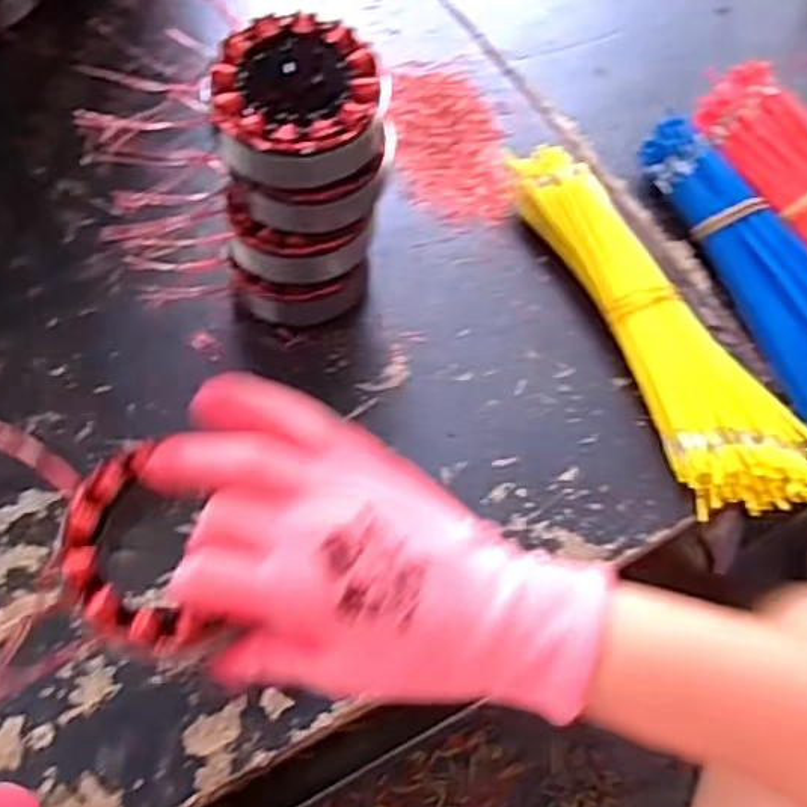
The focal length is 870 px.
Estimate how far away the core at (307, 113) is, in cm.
43.7
